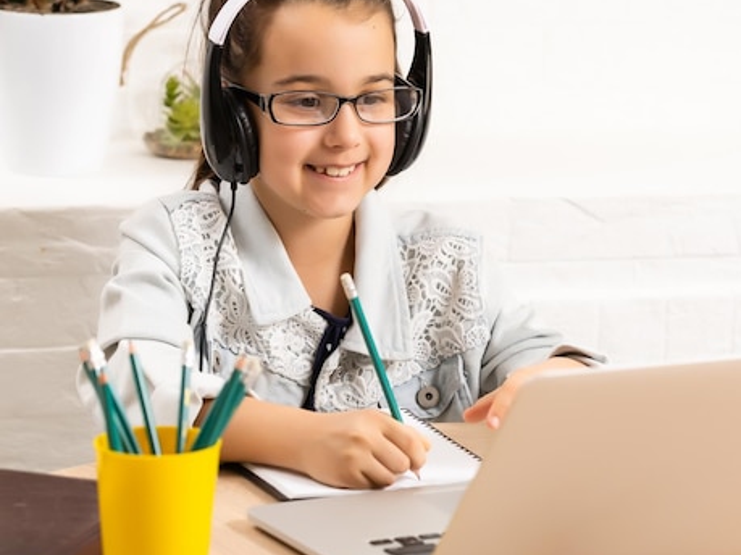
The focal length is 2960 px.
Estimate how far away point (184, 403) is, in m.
1.707
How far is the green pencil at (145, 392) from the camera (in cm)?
171.6
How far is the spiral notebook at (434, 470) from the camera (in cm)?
198.4
